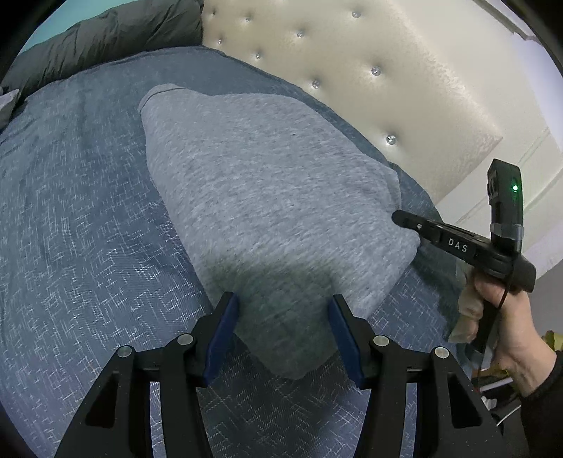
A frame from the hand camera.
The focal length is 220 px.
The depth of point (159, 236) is 15.6 centimeters.
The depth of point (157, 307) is 12.8 centimeters.
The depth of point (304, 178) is 16.8 centimeters.
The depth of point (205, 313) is 13.6 centimeters.
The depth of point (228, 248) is 12.1 centimeters.
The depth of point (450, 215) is 33.2 centimeters.
